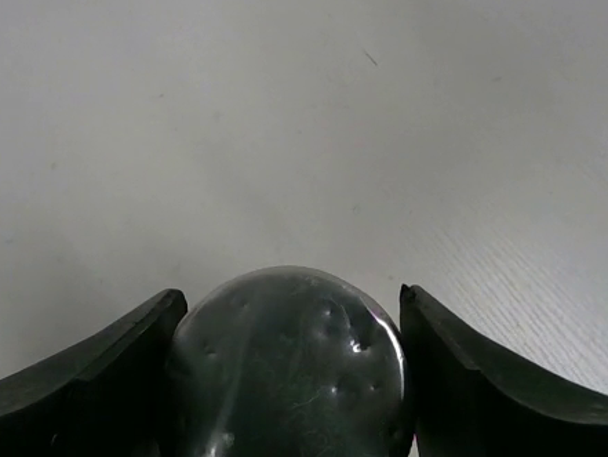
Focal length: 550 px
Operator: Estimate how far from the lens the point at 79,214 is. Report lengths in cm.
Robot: 28.4 cm
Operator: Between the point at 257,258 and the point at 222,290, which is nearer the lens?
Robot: the point at 222,290
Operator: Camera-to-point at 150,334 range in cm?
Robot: 11.8 cm
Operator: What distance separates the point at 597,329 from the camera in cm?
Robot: 25.1 cm
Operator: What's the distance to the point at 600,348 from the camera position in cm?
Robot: 24.9 cm
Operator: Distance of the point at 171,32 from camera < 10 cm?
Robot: no
